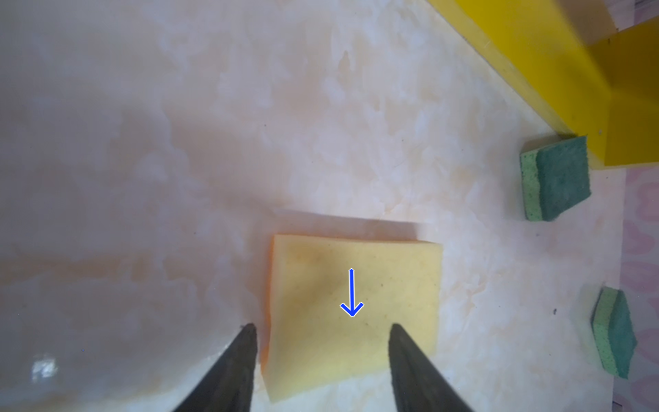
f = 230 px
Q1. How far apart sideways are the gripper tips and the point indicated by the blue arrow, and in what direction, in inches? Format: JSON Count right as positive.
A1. {"right_in": 0.7}

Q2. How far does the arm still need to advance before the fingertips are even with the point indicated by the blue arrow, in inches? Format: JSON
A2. {"value_in": 1.0}

